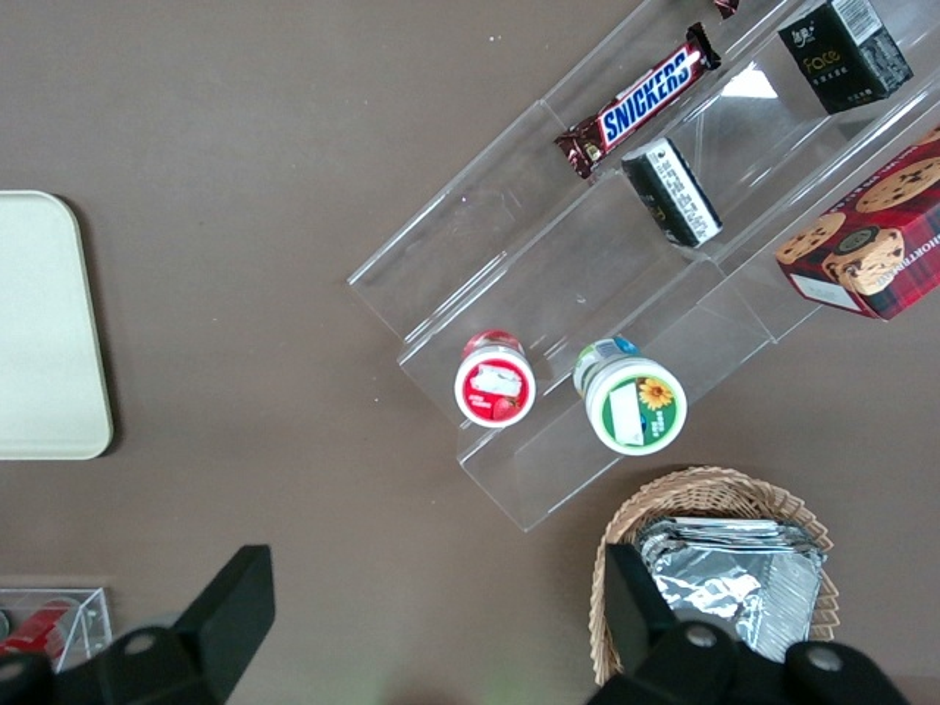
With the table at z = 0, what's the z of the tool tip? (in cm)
40.0 cm
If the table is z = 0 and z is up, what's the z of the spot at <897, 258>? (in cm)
23.3 cm
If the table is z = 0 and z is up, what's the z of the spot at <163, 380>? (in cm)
0.0 cm
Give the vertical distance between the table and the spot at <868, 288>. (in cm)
23.2 cm
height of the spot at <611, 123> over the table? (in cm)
4.9 cm
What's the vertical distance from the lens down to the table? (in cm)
53.8 cm
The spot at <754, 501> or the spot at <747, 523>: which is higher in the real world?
the spot at <747, 523>
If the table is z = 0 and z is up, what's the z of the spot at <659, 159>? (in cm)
14.4 cm
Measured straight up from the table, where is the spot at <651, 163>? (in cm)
14.4 cm
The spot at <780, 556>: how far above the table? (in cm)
7.0 cm
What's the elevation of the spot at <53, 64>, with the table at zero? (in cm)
0.0 cm
